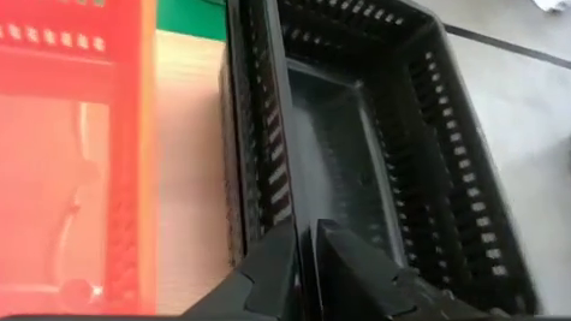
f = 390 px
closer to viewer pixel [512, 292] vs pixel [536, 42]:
pixel [512, 292]
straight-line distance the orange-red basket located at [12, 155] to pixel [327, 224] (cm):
14.5
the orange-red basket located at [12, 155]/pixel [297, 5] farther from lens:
pixel [297, 5]
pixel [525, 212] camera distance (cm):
177.4
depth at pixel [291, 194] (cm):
11.0
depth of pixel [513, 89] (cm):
217.4
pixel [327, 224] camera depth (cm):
10.1
